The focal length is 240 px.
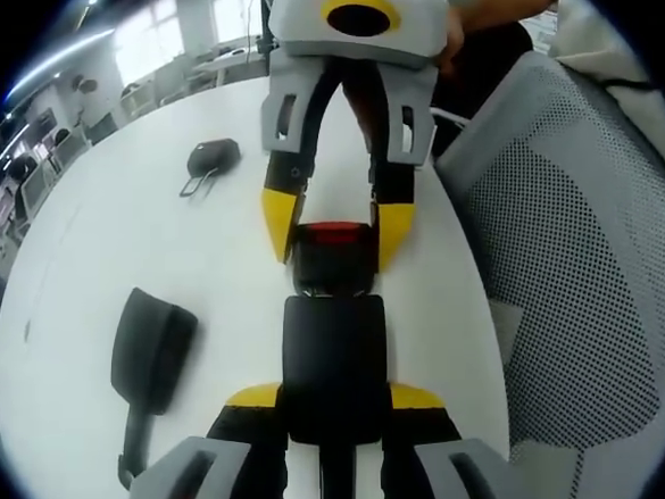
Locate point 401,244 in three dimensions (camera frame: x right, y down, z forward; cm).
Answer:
(5.0, -0.4, 17.0)

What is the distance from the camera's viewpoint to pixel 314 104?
0.382 ft

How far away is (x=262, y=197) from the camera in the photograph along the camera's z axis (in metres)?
0.13

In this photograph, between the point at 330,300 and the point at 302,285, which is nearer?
the point at 330,300

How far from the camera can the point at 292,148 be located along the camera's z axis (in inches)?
4.84

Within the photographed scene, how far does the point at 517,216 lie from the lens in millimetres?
160

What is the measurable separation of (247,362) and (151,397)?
0.222ft

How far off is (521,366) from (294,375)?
178 mm

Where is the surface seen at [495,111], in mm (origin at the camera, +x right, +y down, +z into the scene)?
(153, -134, 163)

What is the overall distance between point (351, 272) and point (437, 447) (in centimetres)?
9.9

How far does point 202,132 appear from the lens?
0.29m

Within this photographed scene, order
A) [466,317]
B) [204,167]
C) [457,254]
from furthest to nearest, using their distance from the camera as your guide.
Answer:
[204,167]
[457,254]
[466,317]

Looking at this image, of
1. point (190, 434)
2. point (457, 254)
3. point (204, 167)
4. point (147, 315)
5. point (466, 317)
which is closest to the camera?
point (190, 434)

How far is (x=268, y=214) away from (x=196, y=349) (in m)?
0.10

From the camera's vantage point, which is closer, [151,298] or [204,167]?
[151,298]

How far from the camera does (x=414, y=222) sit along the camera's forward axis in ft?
0.60

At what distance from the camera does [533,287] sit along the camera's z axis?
0.14 meters

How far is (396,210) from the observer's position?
0.13 meters

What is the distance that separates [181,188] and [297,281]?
0.18 meters

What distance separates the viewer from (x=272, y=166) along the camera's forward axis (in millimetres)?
127

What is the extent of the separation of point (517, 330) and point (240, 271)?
22.0 cm

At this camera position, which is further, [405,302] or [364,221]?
[364,221]

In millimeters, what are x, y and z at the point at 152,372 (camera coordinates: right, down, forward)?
(-104, 68, 97)
